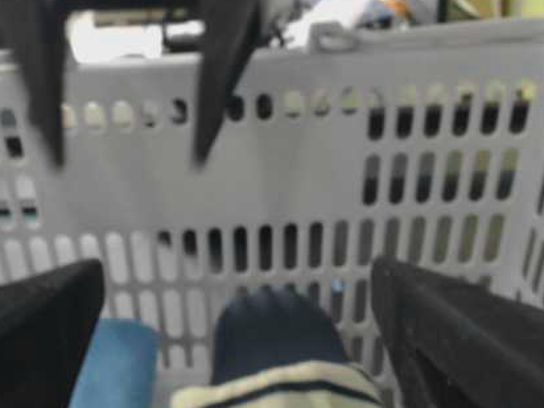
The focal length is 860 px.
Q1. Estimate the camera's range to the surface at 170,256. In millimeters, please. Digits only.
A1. 456

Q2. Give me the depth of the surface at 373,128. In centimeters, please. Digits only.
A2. 41.5

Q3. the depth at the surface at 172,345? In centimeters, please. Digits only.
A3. 49.0

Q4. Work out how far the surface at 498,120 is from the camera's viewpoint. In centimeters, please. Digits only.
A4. 43.1

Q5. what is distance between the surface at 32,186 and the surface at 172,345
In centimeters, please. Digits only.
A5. 12.8

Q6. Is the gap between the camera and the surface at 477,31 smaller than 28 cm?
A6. No.

